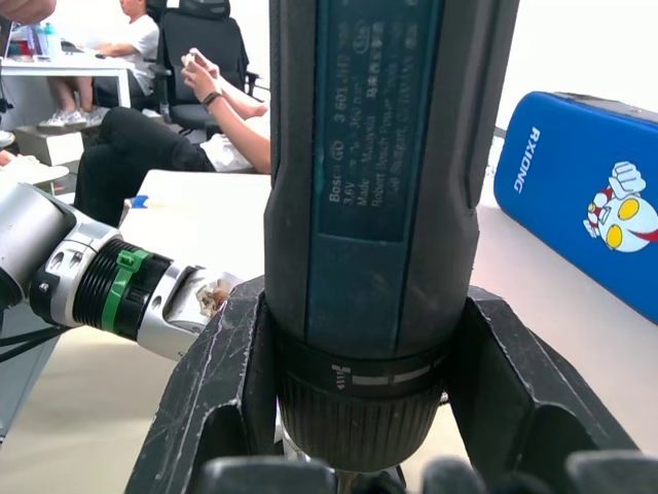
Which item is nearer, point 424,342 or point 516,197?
point 424,342

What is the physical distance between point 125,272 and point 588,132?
553 mm

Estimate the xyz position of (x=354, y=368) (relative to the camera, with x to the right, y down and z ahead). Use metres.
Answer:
(0.004, 0.021, 0.068)

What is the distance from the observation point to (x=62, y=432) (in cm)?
24.5

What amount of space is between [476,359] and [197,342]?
0.048 meters

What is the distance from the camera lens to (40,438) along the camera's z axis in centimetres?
24.0

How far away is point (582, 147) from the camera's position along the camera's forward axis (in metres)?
0.519

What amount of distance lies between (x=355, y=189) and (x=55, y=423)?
28.8cm

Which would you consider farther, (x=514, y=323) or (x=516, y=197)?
(x=516, y=197)

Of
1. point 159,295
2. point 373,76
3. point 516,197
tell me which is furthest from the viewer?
point 516,197

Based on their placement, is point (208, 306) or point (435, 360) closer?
point (435, 360)

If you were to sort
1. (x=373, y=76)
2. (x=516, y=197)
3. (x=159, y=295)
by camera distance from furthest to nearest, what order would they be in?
(x=516, y=197), (x=159, y=295), (x=373, y=76)

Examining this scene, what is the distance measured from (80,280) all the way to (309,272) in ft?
0.705

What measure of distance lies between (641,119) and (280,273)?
1.837 feet

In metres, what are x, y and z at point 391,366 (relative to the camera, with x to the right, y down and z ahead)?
(0.010, 0.021, 0.068)

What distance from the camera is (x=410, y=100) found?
0.179 feet

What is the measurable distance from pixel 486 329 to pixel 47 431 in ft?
0.941

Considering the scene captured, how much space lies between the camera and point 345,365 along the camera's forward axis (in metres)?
0.068

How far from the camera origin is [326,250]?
2.41 inches

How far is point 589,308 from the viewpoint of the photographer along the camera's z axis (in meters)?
0.445

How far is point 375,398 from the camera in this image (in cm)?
7.1

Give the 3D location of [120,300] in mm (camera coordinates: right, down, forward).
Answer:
(-121, 31, 229)

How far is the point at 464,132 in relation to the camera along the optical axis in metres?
0.057
